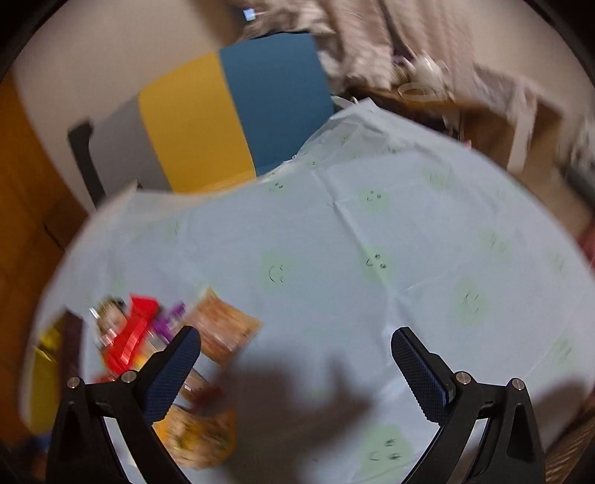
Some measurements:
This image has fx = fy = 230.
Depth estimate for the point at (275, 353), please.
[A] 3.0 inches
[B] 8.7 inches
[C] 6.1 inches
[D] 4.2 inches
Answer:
[B]
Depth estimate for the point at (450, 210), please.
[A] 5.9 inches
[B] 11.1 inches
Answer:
[B]
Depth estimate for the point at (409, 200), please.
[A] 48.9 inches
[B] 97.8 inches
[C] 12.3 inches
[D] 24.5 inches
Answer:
[C]
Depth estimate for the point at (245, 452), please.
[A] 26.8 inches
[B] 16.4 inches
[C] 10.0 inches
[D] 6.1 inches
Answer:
[D]
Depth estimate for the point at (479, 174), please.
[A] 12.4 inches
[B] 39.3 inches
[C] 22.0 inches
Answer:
[A]
